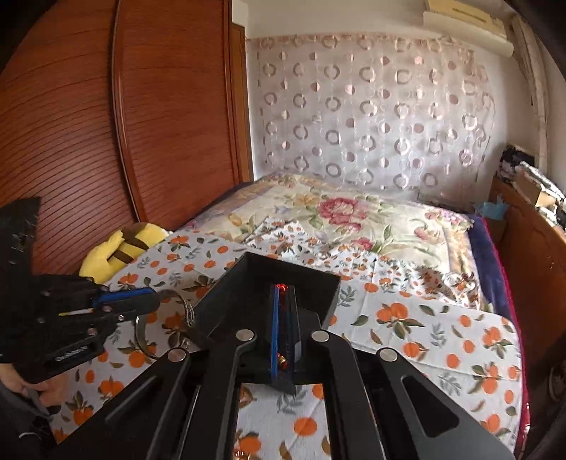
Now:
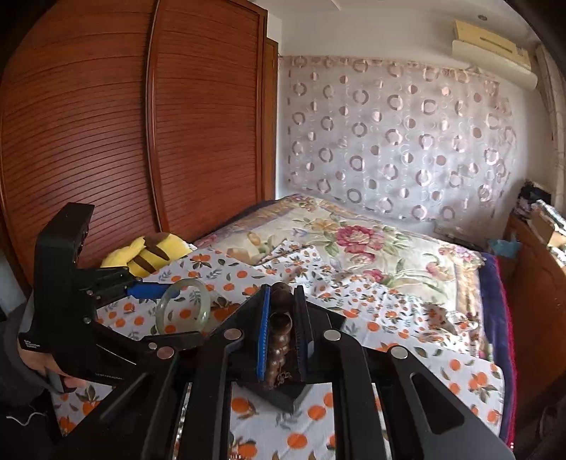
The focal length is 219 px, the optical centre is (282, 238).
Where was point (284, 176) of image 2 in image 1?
[260, 157]
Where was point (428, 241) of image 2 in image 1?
[413, 207]
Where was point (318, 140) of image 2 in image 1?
[291, 118]
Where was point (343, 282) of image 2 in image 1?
[331, 253]
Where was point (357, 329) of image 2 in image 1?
[354, 292]
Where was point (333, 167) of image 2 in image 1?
[309, 144]
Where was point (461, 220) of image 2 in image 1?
[444, 186]
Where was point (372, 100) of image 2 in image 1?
[344, 74]
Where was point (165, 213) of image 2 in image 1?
[143, 204]
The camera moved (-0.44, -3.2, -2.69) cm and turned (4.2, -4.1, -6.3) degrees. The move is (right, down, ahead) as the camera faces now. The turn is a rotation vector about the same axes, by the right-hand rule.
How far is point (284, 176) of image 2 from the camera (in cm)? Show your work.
Match in image 1: (260, 157)
Lens distortion: small
With the camera's turn undone = (260, 157) rotated by (-4.2, 4.1, 6.3) degrees = (284, 174)
Shift in y = 174 - 176 = -2 px, too small to triangulate
Depth by eye: about 238.0 cm
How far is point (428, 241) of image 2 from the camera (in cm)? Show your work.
Match in image 1: (413, 207)
Lens distortion: too large to triangulate
Depth by eye: about 105.6 cm
